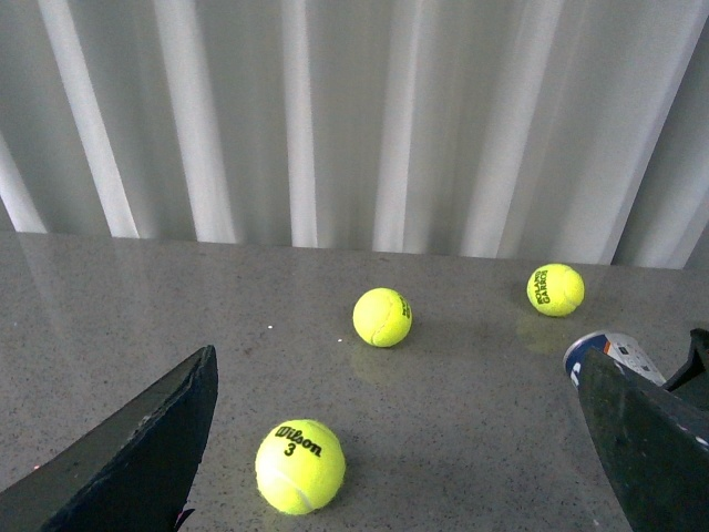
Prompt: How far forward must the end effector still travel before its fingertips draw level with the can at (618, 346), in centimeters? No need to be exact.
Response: 23

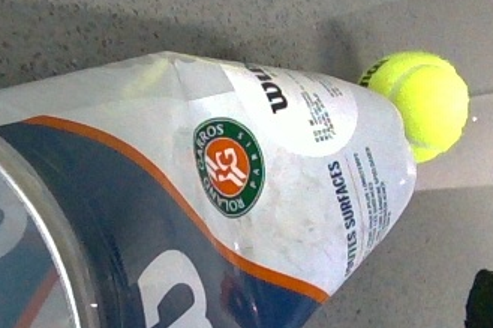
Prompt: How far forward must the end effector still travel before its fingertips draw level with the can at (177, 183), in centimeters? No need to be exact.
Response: 4

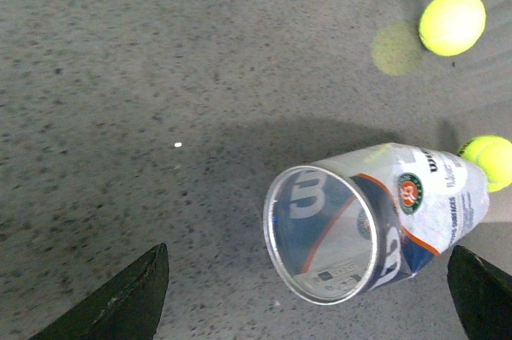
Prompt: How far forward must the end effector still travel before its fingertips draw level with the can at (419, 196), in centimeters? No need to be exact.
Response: 10

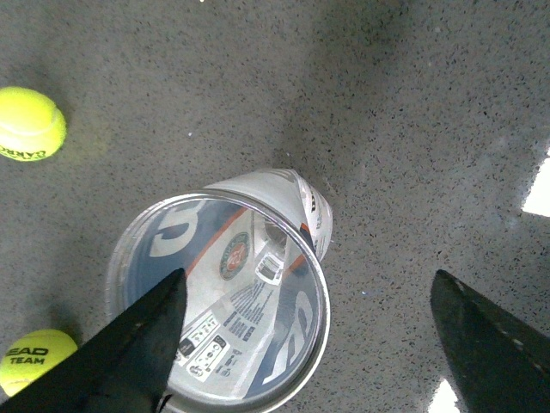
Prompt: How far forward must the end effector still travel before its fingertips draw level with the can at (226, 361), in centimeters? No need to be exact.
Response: 2

